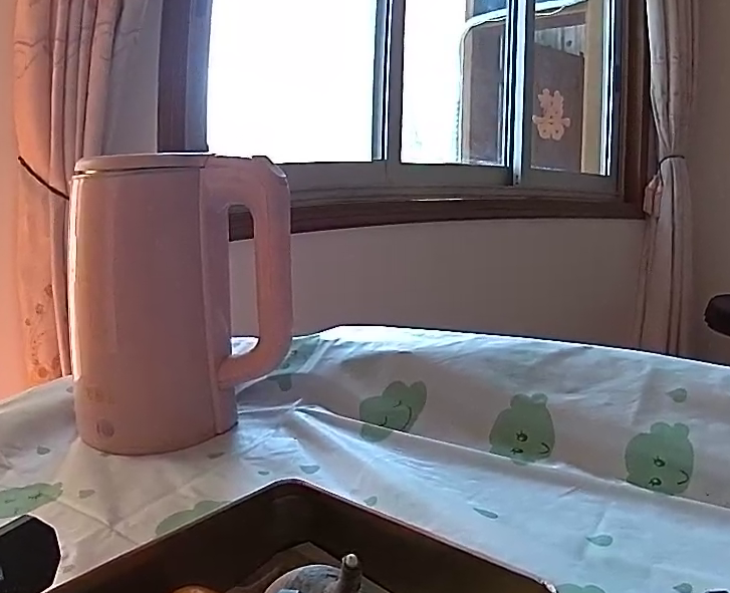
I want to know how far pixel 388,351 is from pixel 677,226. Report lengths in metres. approximately 2.041 metres
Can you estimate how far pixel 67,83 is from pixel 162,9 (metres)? approximately 0.283 metres
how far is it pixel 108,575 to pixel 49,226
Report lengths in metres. approximately 0.879 metres
